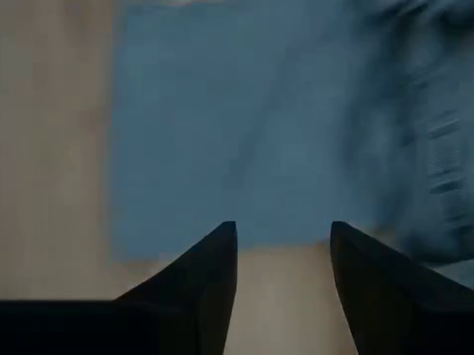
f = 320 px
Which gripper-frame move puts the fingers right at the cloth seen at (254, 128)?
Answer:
Left: 1.2 cm, then up: 0.5 cm, then forward: 15.2 cm.
